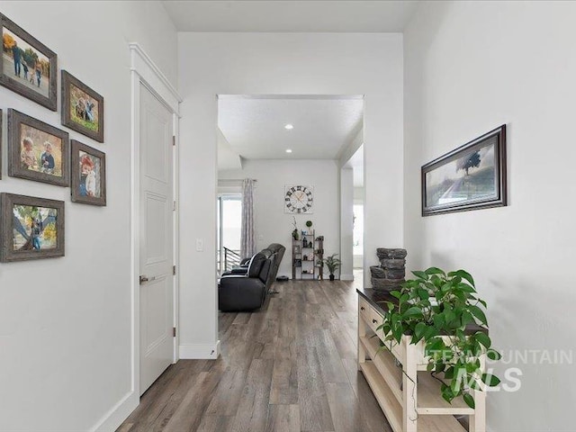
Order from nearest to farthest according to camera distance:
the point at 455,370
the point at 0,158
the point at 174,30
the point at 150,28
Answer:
the point at 0,158 < the point at 455,370 < the point at 150,28 < the point at 174,30

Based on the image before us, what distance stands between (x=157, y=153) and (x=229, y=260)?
6.11m

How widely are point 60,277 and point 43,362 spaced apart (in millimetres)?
361

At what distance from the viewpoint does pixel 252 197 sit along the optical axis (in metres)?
8.09

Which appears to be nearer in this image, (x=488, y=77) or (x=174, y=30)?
(x=488, y=77)

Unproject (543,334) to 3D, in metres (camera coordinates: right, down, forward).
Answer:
(1.08, 0.50, 1.44)

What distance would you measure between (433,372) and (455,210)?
38.1 inches

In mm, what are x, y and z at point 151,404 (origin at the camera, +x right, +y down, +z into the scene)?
(-934, 1292, 2328)

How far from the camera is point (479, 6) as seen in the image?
1.89 meters

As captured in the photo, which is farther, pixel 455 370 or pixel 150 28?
pixel 150 28

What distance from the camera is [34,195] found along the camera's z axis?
1.41m

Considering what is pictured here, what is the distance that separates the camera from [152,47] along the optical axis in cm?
263

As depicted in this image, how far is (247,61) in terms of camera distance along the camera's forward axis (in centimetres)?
319

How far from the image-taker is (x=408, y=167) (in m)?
3.00

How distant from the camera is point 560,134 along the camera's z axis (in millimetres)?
1338

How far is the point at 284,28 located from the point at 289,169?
5.25 metres

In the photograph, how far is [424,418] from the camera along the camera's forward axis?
6.31 feet

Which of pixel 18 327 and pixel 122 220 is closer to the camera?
pixel 18 327

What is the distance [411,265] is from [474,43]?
1.68 metres

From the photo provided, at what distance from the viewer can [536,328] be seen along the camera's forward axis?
4.84ft

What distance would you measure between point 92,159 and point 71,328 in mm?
870

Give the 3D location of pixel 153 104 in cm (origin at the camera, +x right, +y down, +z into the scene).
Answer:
(-106, -88, 268)

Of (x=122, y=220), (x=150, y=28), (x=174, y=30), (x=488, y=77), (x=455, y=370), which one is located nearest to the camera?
(x=455, y=370)
